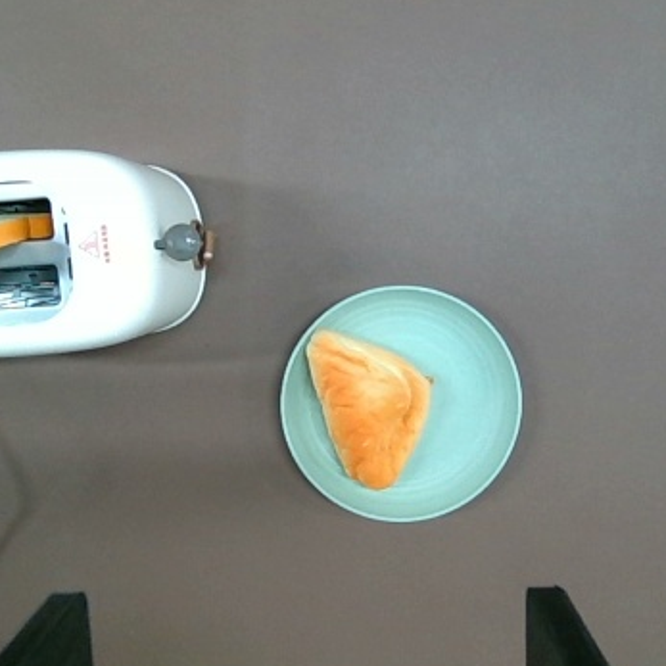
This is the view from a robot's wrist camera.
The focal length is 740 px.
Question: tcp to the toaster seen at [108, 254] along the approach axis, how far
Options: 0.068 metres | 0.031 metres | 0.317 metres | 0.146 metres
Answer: 0.317 metres

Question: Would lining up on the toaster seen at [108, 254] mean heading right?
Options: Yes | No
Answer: No

